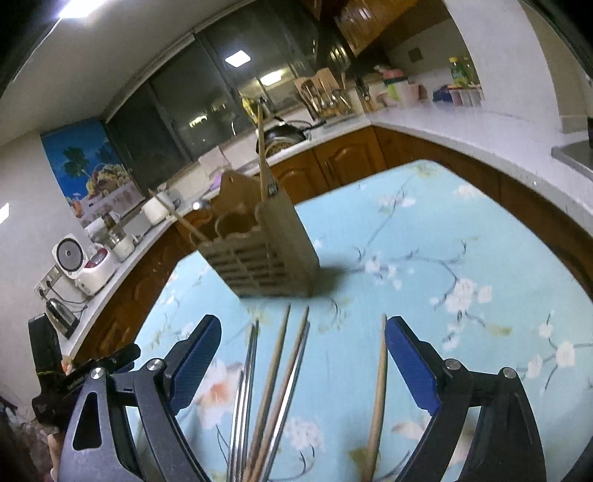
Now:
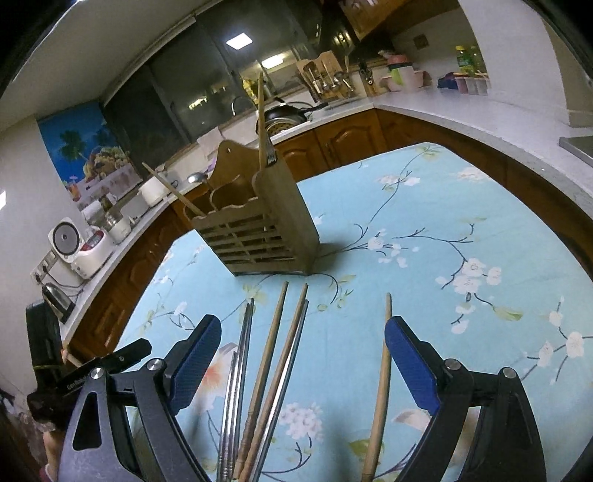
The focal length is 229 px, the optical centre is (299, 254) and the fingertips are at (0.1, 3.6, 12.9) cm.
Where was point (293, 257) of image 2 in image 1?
[294, 281]
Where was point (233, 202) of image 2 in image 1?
[237, 230]
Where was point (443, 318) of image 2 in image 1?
[435, 336]
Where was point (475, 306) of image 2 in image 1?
[466, 323]
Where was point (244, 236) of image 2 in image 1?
[247, 262]
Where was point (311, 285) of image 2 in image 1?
[312, 307]
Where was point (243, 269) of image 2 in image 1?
[248, 293]
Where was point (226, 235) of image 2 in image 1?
[231, 261]
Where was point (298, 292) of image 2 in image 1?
[300, 314]
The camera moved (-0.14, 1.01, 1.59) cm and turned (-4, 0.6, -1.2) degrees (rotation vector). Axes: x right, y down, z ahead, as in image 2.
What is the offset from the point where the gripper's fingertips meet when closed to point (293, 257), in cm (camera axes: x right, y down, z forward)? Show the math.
Same point in image 1: (294, 281)
Lens distortion: small
With the camera's turn undone = (294, 281) rotated by (4, -0.6, 1.2) degrees = (291, 265)
Disparity in y = 265 − 257 = 8 px, too small to triangulate
Depth ≈ 25.5 cm
Right of the camera = (x − centre x) × depth / focal length = (293 − 299) × 25.5 / 229 = -0.7 cm
Down from the camera = (y − centre y) × depth / focal length = (257 − 254) × 25.5 / 229 = 0.3 cm
From the fingertips = (right, down, depth) − fingertips = (-0.7, 0.3, 25.5) − (0.1, 3.6, 12.9) = (-0.8, -3.3, 12.6) cm
Between the fingers? no
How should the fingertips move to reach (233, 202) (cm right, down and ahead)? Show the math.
Same point in image 1: (237, 230)
Lens distortion: too large to triangulate
Depth ≈ 25.9 cm
Right of the camera ≈ -7.8 cm
Down from the camera ≈ -6.1 cm
From the fingertips = (right, down, depth) − fingertips = (-7.8, -6.1, 25.9) − (0.1, 3.6, 12.9) = (-7.9, -9.7, 13.0) cm
Between the fingers? no
